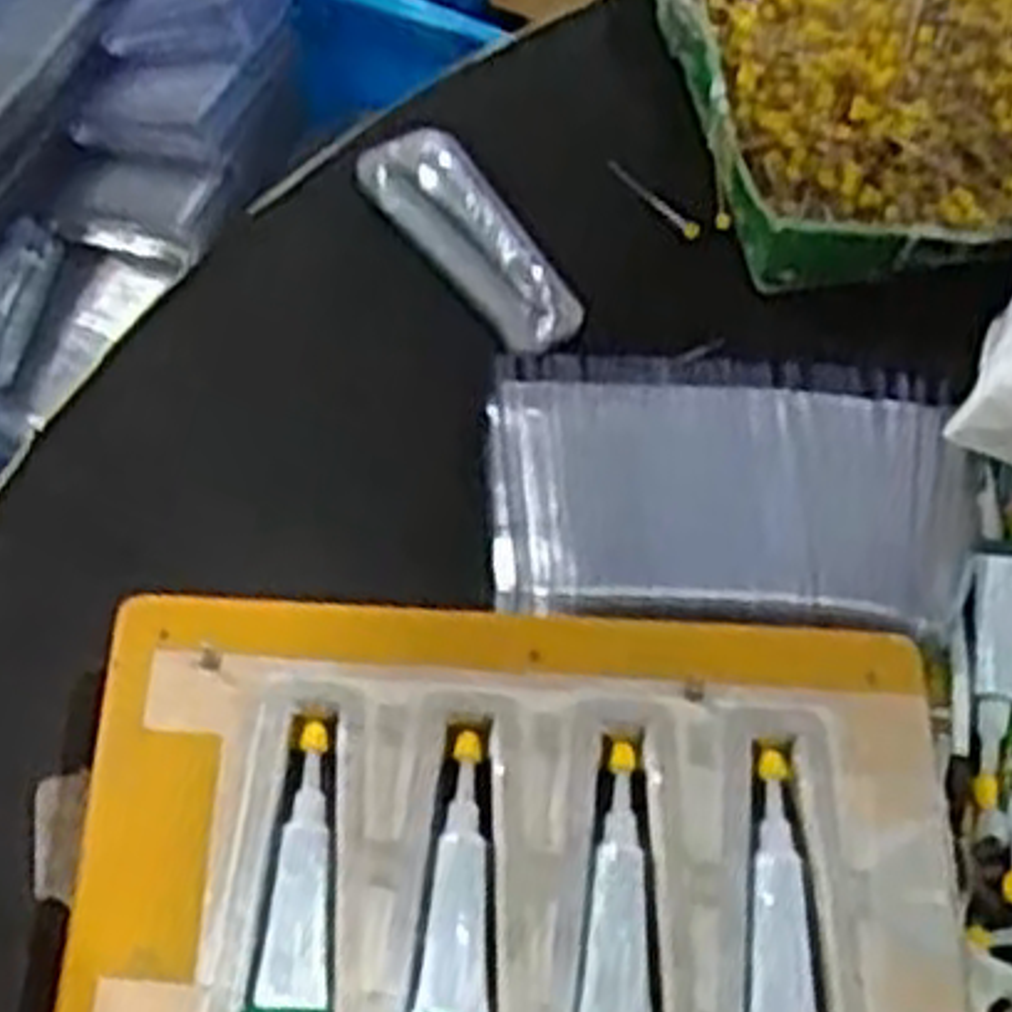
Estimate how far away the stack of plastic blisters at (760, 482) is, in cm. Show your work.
Opposite edges: (486, 485), (975, 515)
Real span ≈ 15.0 cm
Span in pixels = √((975 - 486)² + (515 - 485)²) = 490 px
Focal length ≈ 1620 px
Depth = focal length × real span / span in pixels = 1620 × 15.0 / 490 = 49.6 cm
